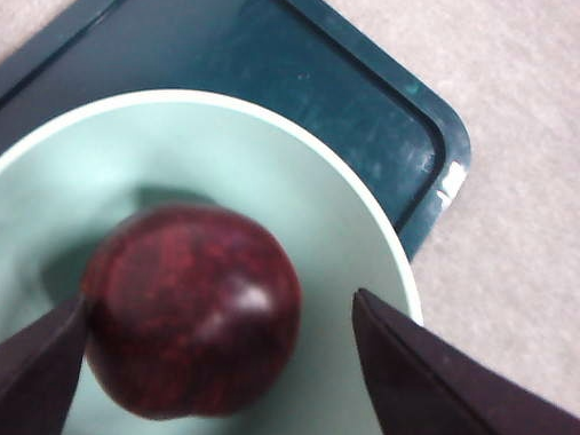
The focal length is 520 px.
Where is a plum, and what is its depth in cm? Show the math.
Position in the image: (190, 308)
Edge pixels: (185, 204), (200, 416)
Apparent span = sqrt((200 - 185)**2 + (416 - 204)**2) = 213 px
True span ~ 5.2 cm
Distance from the camera = focal length * true span / apparent span = 520 * 5.2 / 213 = 12.7 cm
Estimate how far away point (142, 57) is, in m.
0.207
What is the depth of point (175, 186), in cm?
17.4
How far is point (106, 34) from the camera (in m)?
0.207
